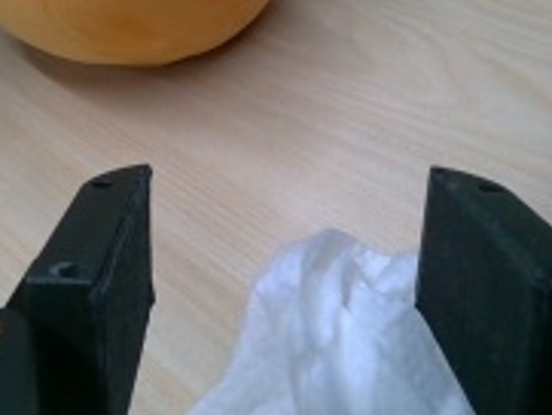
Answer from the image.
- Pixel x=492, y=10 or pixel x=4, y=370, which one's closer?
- pixel x=4, y=370
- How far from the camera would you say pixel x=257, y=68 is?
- 24.8 centimetres
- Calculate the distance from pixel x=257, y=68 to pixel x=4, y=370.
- 19.9 centimetres
